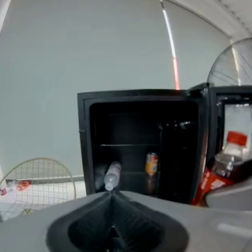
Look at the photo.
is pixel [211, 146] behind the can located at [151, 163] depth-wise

no

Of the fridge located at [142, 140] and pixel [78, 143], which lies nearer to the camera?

the fridge located at [142, 140]

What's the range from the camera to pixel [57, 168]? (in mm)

approx. 826 mm

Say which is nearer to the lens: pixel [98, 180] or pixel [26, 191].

pixel [98, 180]

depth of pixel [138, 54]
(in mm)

approx. 1003 mm

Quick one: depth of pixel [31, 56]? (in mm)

approx. 708 mm

